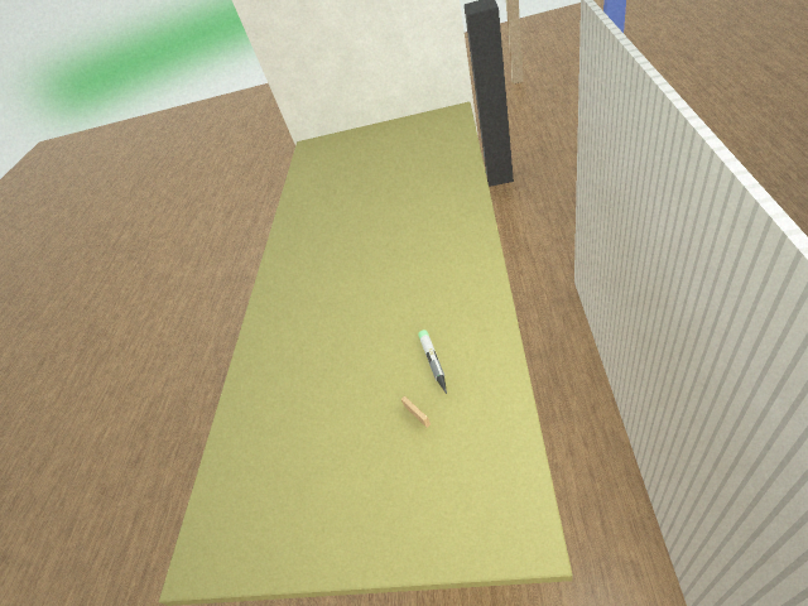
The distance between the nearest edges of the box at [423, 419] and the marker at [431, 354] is 0.056 m.
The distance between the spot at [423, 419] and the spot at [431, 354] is 0.139 m.
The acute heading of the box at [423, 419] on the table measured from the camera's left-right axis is 50 degrees.
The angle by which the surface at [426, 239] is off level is 0 degrees.
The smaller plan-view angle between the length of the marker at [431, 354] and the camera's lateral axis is 75 degrees.
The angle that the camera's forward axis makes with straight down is 45 degrees.
